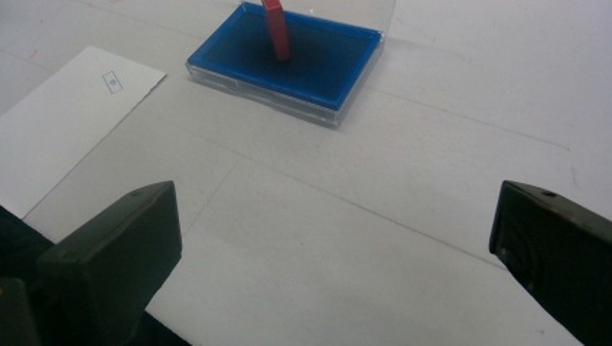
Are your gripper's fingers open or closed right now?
Wide open
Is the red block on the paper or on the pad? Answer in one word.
Pad
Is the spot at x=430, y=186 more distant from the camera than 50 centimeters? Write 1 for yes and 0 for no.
0
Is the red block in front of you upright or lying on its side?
Upright
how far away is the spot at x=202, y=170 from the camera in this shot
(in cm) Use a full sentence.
The estimated depth of the spot at x=202, y=170 from the camera is 21.4 centimeters.
